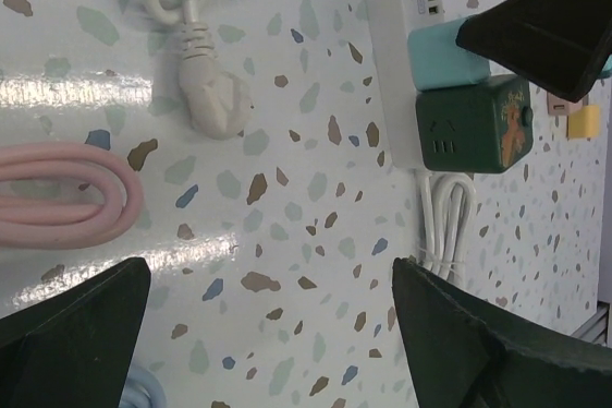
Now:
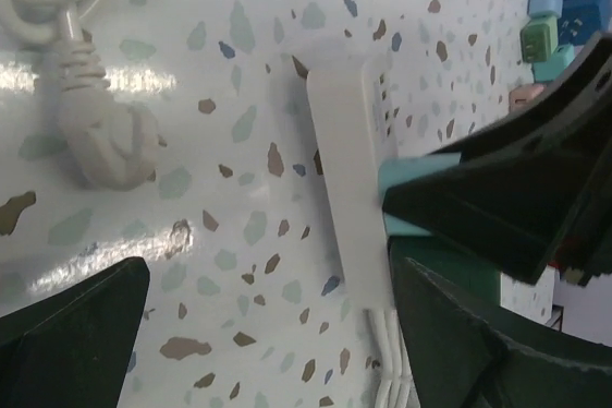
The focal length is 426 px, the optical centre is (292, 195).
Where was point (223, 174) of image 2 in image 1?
[293, 138]
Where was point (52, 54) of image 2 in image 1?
[175, 33]
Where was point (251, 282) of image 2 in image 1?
[313, 233]
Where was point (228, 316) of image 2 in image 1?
[294, 261]
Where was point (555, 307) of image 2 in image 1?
[601, 303]
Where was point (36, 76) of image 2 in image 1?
[160, 52]
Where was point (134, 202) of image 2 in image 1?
[225, 155]
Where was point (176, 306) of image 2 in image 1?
[254, 245]
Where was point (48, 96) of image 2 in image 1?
[169, 66]
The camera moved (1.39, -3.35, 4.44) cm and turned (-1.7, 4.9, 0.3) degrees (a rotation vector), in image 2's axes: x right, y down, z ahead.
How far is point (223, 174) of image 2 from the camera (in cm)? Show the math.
In image 1: (293, 138)
Lens distortion: small
With the camera's turn undone = (293, 138) rotated by (1.7, -4.9, -0.3) degrees = (256, 125)
Parallax in y = 125 - 174 = -49 px
Pixels from centre = 125 - 195 = -70 px
Depth = (focal length * move down - pixels from centre * move ahead) / parallax = (426 * (-3.35) - (-70) * 4.44) / (-49) = (-1427.1 - (-310.8)) / (-49) = -1116.3 / (-49) = 22.8 cm
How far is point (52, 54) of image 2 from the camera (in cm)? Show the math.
In image 1: (175, 33)
Lens distortion: small
With the camera's turn undone = (175, 33) rotated by (1.7, -4.9, -0.3) degrees = (132, 14)
Parallax in x = 132 - 52 = 80 px
Pixels from centre = 132 - 292 = -160 px
Depth = (focal length * move right - pixels from centre * move ahead) / parallax = (426 * 1.39 - (-160) * 4.44) / 80 = (592.14 - (-710.4)) / 80 = 1302.54 / 80 = 16.3 cm
